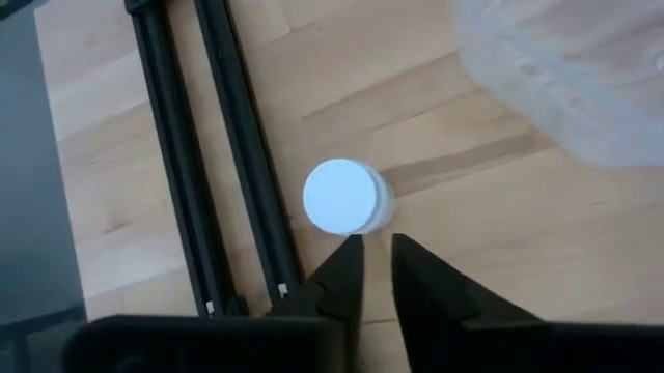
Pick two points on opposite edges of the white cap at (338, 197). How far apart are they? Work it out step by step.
Physical size: about 4.2 cm
Edges: (303, 201), (385, 192)
Size in pixels = sqrt((385 - 303)^2 + (201 - 192)^2) = 82 px
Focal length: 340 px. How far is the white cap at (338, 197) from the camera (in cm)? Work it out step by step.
Distance from the camera = focal length * physical size / size in pixels = 340 * 4.2 / 82 = 17.4 cm
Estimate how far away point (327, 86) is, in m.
0.241
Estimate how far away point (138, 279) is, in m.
0.266
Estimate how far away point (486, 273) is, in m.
0.207
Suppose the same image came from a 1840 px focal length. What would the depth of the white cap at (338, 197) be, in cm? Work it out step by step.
Distance from the camera = focal length * physical size / size in pixels = 1840 * 4.2 / 82 = 94.2 cm
